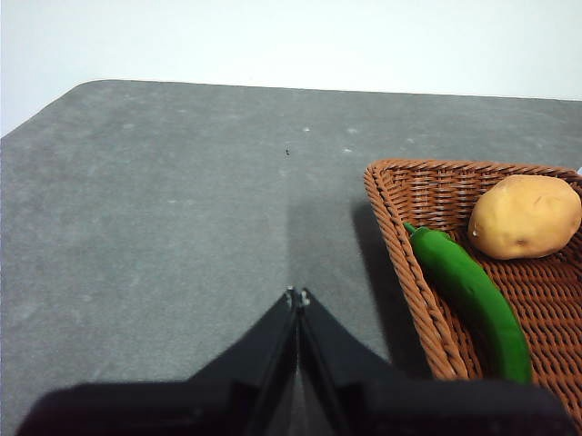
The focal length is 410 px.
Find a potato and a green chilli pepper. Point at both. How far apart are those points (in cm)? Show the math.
Potato: pixel (528, 215), depth ≈ 29.4 cm
Green chilli pepper: pixel (461, 282), depth ≈ 26.4 cm
Gap across the image ≈ 7.3 cm
Depth gap = 29.4 - 26.4 = 3.0 cm
Straight-line distance = √(gap across the image² + depth gap²) = √(7.3² + 3.0²) = 7.9 cm
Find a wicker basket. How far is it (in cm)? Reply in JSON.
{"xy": [433, 194], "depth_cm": 36.2}
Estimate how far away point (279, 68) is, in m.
0.712
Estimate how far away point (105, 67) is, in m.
0.693
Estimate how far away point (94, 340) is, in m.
0.257
